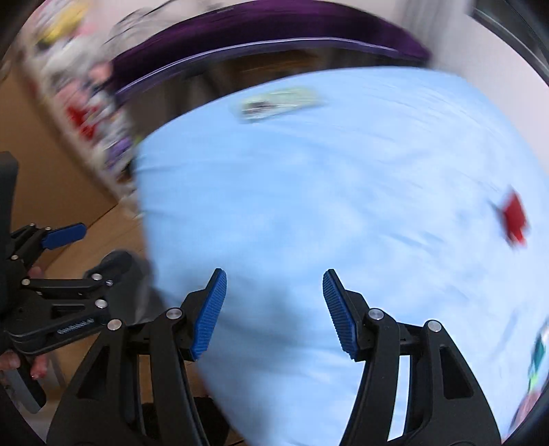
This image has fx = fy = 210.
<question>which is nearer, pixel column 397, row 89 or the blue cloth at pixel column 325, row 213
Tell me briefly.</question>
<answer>the blue cloth at pixel column 325, row 213</answer>
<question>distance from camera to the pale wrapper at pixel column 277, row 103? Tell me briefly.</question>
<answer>Close to 13.6 inches.</answer>
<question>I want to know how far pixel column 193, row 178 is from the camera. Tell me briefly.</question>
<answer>Somewhere near 11.2 inches.</answer>
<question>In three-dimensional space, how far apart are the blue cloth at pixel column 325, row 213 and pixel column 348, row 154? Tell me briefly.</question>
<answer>About 4.4 inches apart.</answer>
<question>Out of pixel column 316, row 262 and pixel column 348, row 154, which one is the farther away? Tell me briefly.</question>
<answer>That's pixel column 348, row 154.</answer>
